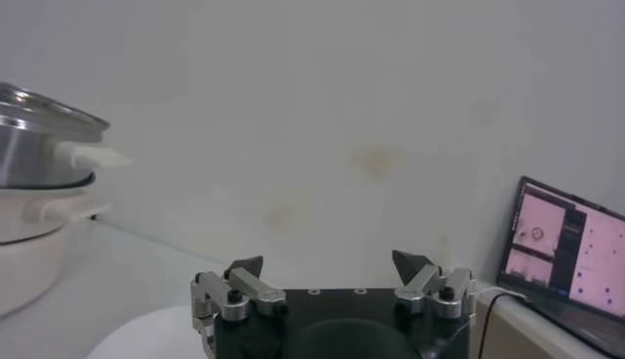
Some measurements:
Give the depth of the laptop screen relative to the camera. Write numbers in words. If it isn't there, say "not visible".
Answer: twenty-nine inches
